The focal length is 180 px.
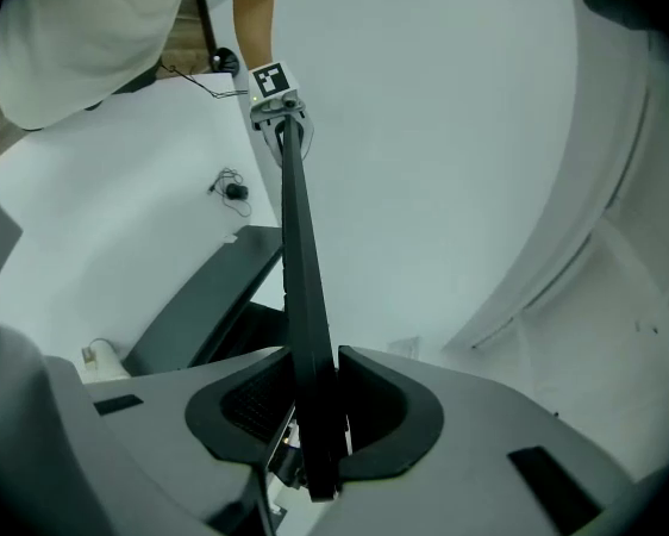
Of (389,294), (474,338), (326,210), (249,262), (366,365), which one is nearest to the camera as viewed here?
(366,365)

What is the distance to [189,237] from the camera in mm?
477

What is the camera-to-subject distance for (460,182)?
40.98 inches

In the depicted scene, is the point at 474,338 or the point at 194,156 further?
the point at 474,338

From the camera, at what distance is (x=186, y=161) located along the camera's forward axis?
1.295ft

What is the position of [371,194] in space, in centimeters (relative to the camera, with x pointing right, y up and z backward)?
(29.8, 56.8, -132.6)

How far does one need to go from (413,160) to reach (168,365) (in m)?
1.512

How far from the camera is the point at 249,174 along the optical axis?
65.4 cm

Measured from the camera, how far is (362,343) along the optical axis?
126.26 inches

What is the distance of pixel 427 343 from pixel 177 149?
12.183 feet

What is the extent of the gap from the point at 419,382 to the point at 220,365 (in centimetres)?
9.2

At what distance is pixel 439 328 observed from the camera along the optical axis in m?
2.464

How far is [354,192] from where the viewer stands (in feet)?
4.435

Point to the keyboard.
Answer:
[300,298]

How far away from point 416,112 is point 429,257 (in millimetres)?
1222

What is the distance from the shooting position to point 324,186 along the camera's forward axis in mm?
1381

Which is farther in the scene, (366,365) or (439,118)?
(439,118)

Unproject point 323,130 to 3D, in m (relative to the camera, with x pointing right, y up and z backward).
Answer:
(-0.066, 0.941, -1.035)
